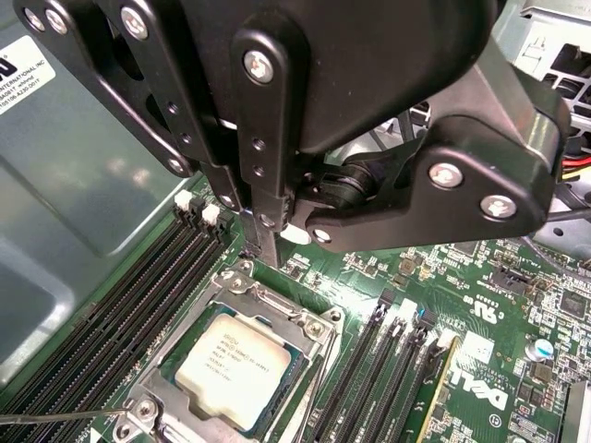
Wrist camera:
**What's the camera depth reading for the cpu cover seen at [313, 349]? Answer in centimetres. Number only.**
17.1

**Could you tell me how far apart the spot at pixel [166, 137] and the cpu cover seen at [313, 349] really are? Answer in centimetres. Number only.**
11.6

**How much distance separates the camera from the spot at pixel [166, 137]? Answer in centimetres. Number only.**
10.9

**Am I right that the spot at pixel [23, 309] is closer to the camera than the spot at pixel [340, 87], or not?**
Nope

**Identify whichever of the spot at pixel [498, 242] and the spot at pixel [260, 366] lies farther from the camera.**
spot at pixel [498, 242]

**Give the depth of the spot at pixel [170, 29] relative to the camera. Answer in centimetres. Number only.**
6.7

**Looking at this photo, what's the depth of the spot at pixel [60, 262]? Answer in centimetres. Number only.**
17.2

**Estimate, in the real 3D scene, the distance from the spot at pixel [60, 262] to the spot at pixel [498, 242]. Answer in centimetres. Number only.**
23.0

